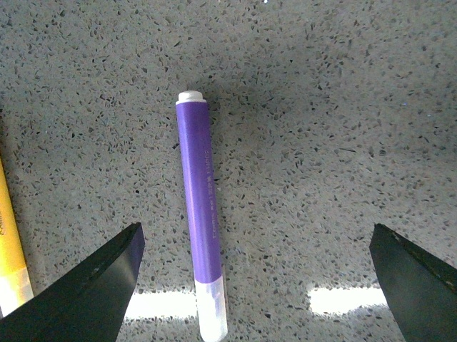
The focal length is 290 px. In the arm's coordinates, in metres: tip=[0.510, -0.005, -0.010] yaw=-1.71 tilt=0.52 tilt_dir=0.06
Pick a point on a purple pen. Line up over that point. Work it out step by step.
Purple pen: at (191, 106)
Going straight down, the gripper lands at: (254, 214)
Gap right in the picture ≈ -0.032 m
Gap up in the picture ≈ 0.054 m
Picture right, in the arm's axes = (cos(yaw), sin(yaw)) = (cos(-1.71), sin(-1.71)) = (-0.139, -0.990)
Picture up, in the arm's axes = (-sin(yaw), cos(yaw)) = (0.990, -0.139)
Move = gap right · picture right + gap up · picture up = -0.032 · (-0.139, -0.990) + 0.054 · (0.990, -0.139) = (0.058, 0.024) m
Goal = tip + move = (0.510, -0.005) + (0.058, 0.024) = (0.568, 0.019) m
Length of the move = √(0.058² + 0.024²) = 0.063 m
Lined up before moving (within 0.02 m)? 0.063 ≥ 0.02, so no
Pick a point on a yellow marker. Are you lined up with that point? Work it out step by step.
Yellow marker: at (16, 292)
Going straight down, the gripper lands at: (254, 214)
Gap right in the picture ≈ -0.133 m
Gap up in the picture ≈ -0.049 m
Picture right, in the arm's axes = (cos(yaw), sin(yaw)) = (cos(-1.71), sin(-1.71)) = (-0.139, -0.990)
Picture up, in the arm's axes = (-sin(yaw), cos(yaw)) = (0.990, -0.139)
Move = gap right · picture right + gap up · picture up = -0.133 · (-0.139, -0.990) + (-0.049) · (0.990, -0.139) = (-0.030, 0.138) m
Goal = tip + move = (0.510, -0.005) + (-0.030, 0.138) = (0.480, 0.133) m
Length of the move = √((-0.030)² + 0.138²) = 0.141 m
Lined up (within 0.02 m)? 0.141 ≥ 0.02, so no
